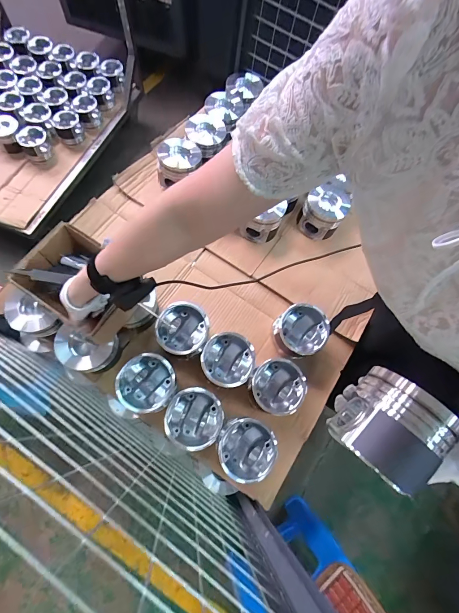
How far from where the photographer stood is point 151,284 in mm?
497

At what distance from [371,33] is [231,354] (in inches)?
23.33

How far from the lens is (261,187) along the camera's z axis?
28.9 centimetres

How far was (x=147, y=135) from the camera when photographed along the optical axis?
1863mm

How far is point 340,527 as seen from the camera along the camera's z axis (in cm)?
113.5

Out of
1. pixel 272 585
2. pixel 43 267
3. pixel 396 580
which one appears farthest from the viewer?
pixel 396 580

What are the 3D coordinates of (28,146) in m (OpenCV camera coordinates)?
(-0.868, -0.690, 1.341)

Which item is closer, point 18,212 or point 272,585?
point 272,585

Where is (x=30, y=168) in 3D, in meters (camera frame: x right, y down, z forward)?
(-0.886, -0.615, 1.378)

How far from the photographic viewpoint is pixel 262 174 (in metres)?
0.280

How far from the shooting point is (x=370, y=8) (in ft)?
0.614

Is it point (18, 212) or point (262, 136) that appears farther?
point (18, 212)

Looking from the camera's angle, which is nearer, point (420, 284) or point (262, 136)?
point (262, 136)

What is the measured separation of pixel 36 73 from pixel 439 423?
2.075 meters

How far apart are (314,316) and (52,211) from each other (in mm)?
1245

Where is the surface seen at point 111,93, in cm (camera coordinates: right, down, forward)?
(-58.1, -105.0, 152.9)

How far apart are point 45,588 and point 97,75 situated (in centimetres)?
214.6

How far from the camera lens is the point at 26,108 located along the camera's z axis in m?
1.420

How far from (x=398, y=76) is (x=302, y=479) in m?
1.290

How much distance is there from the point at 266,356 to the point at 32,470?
102.1cm

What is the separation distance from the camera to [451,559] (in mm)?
1064

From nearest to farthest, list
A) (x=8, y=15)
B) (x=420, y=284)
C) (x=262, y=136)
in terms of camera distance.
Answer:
1. (x=262, y=136)
2. (x=420, y=284)
3. (x=8, y=15)

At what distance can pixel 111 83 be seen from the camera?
1.515m
